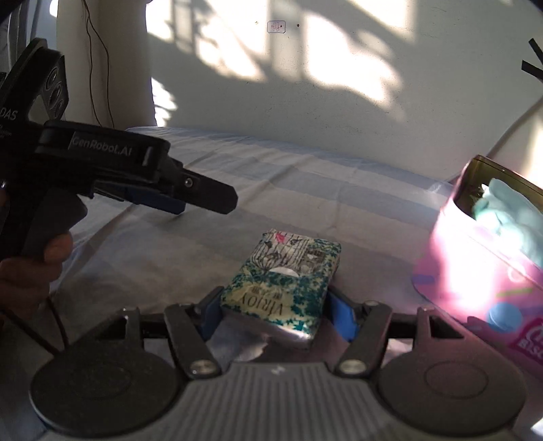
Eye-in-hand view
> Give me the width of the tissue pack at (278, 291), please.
45 millimeters.
